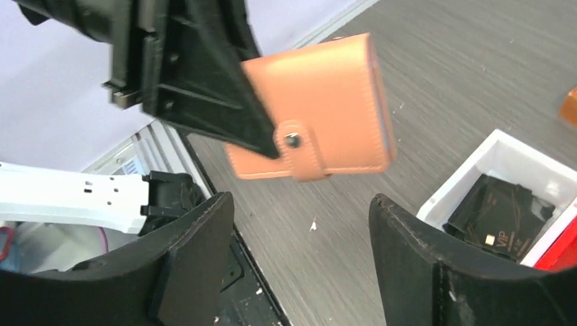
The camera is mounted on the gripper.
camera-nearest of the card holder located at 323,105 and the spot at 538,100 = the card holder located at 323,105
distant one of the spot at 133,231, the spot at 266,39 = the spot at 266,39
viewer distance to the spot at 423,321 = 8.0 cm
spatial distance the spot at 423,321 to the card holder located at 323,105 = 13.0 cm
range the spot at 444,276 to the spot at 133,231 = 44.3 cm
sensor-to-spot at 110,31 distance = 20.0 cm
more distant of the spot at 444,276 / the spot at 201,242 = the spot at 201,242
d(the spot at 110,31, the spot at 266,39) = 59.6 cm
